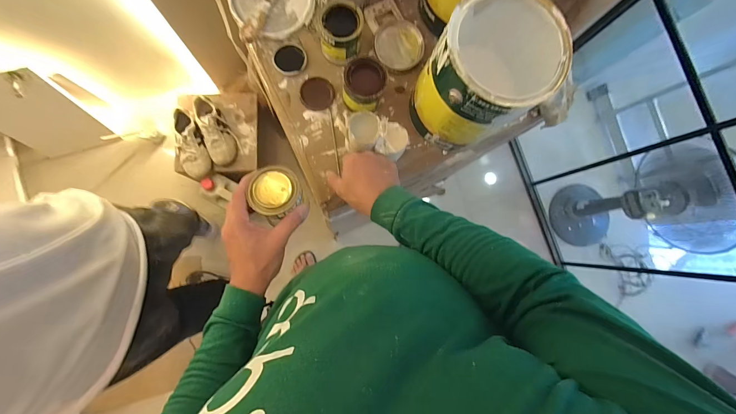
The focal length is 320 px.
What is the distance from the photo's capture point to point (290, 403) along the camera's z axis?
0.19 m

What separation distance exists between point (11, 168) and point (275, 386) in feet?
5.61

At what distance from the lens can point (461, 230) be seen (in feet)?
1.30

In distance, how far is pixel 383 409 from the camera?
191 mm

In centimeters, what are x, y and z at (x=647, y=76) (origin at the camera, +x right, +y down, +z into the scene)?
(119.9, -55.9, 136.6)

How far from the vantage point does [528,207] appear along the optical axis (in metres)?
1.52

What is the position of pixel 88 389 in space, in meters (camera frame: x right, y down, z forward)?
(-0.418, 0.274, 0.469)

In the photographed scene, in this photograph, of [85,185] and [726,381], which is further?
[726,381]

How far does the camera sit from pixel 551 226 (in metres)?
1.50

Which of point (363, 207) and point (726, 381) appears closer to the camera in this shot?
point (363, 207)

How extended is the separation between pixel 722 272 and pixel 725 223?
1.593 feet

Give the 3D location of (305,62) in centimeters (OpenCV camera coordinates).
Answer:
(-11.3, -26.2, 57.2)

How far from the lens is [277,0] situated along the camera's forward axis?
0.58m

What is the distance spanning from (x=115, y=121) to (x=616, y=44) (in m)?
2.14

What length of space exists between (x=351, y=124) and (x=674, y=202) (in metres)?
1.27

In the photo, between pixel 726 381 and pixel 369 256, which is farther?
pixel 726 381

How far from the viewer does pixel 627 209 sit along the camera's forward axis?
1134 mm

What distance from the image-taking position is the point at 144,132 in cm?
130.9

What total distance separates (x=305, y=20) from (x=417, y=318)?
0.56m

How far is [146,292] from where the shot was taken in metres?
0.53

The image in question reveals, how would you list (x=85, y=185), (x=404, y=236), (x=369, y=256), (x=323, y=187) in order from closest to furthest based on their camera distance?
1. (x=369, y=256)
2. (x=404, y=236)
3. (x=323, y=187)
4. (x=85, y=185)

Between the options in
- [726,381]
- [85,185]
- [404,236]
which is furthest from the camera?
[726,381]

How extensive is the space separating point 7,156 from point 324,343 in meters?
1.70
